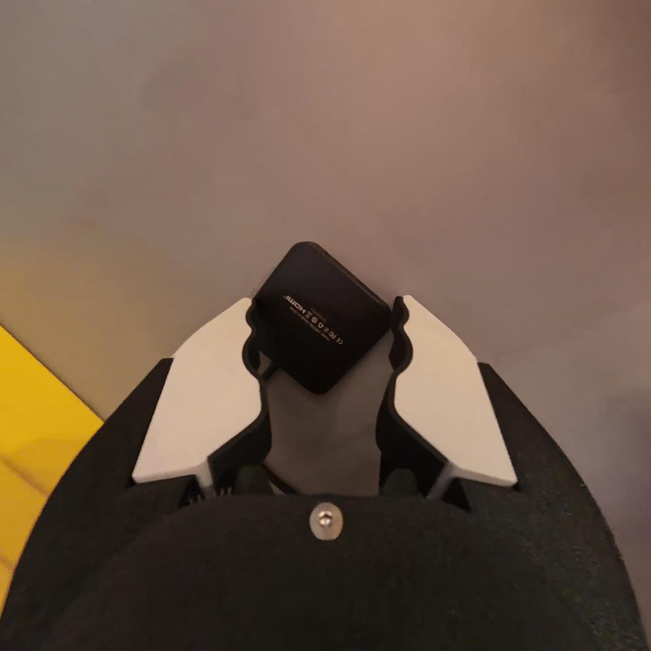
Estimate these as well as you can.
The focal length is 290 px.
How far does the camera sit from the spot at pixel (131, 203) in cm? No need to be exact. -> 15
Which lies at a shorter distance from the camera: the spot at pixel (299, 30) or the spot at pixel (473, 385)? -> spot at pixel (473, 385)
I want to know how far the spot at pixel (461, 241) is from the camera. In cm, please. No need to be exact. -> 13
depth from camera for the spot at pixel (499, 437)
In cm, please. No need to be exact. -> 7
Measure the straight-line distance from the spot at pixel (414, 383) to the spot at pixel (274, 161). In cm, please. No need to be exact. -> 12
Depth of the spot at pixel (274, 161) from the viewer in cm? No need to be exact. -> 14
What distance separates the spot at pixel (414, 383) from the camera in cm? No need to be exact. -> 8
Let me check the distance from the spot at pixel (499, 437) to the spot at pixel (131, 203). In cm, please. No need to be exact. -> 19
